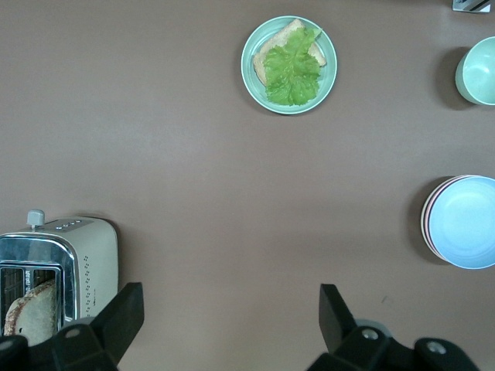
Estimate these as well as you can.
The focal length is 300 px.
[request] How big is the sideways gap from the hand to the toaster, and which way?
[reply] left: 28.0 cm
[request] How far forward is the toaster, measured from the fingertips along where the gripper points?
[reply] around 31.3 cm
